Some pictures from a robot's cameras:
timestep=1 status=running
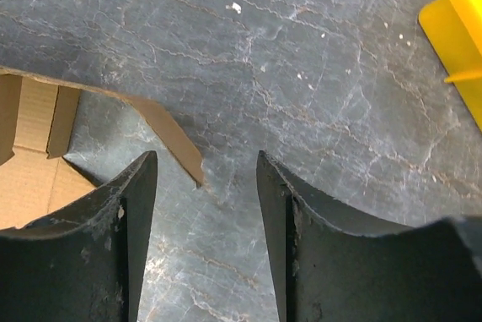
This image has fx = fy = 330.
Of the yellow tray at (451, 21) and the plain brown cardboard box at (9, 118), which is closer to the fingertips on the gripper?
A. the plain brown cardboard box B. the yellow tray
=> A. the plain brown cardboard box
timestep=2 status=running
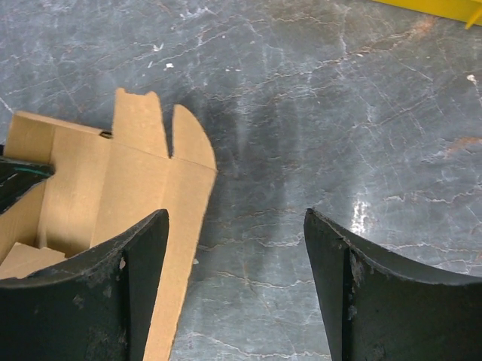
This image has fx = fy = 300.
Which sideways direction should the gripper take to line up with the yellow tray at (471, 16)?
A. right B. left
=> A. right
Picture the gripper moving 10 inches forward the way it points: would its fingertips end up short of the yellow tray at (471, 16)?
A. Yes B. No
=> B. No
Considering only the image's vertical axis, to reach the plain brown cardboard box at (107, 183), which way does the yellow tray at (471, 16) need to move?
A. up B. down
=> B. down
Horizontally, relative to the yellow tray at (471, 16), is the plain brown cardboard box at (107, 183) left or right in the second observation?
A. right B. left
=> B. left
